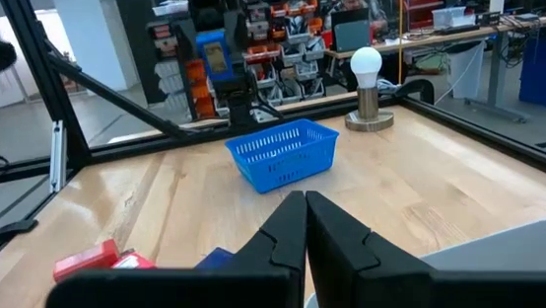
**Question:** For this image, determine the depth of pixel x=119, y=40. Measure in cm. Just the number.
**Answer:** 438.3

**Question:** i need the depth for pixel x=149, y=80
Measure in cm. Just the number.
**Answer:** 354.8

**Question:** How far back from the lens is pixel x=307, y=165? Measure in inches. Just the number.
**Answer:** 18.8

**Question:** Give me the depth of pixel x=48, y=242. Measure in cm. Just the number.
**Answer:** 43.7

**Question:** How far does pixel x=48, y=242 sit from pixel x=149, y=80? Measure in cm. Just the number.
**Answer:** 342.3

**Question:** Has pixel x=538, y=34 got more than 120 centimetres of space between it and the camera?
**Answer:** Yes.

